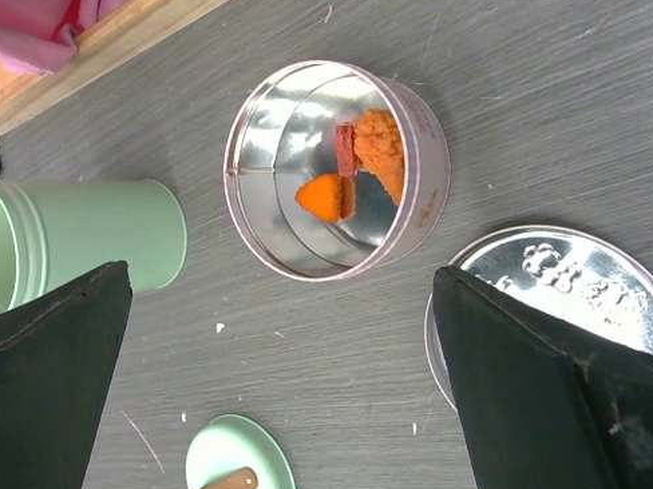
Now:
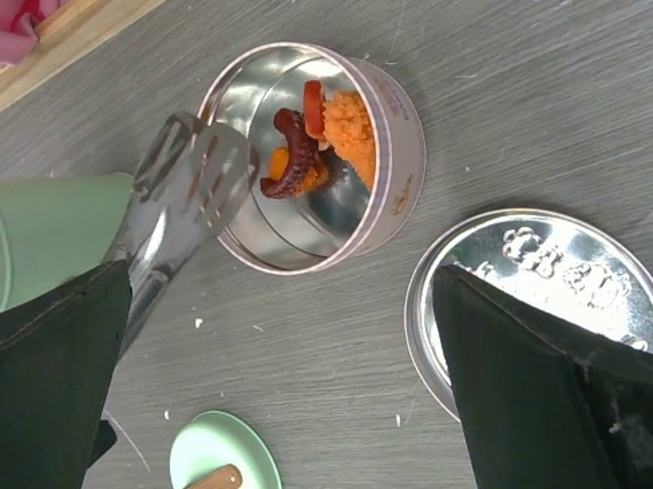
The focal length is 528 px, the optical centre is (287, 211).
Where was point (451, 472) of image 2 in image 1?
[466, 481]
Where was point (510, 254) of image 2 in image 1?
[529, 269]
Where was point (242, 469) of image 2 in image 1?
[259, 472]
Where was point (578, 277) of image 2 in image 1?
[596, 293]
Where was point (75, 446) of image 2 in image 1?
on the gripper
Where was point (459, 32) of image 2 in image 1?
[486, 56]
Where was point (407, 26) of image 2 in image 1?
[435, 48]
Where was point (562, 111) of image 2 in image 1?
[584, 134]
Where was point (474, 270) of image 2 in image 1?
[494, 284]
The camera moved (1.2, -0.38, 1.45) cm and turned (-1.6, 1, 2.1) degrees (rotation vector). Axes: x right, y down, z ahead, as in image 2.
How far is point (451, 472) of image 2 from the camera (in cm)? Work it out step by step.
Same point in image 1: (466, 481)
Lens distortion: small
With the camera's turn undone = (466, 481) rotated by (1.6, -1, -2.1) degrees = (463, 455)
Shift in y = 455 - 472 = -17 px
Pixels from centre = 455 - 211 = 244 px
Depth = (focal length * move down - pixels from centre * move ahead) / shift = (528 * (-0.38) - 244 * 1.45) / (-17) = (-200.64 - 353.8) / (-17) = -554.44 / (-17) = 32.6 cm
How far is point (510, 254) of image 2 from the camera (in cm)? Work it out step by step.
Same point in image 1: (529, 269)
Lens distortion: small
With the camera's turn undone = (529, 269) rotated by (1.6, -1, -2.1) degrees = (519, 245)
Shift in x = 519 - 510 = 9 px, too small to triangulate
Estimated depth ~ 29.6 cm
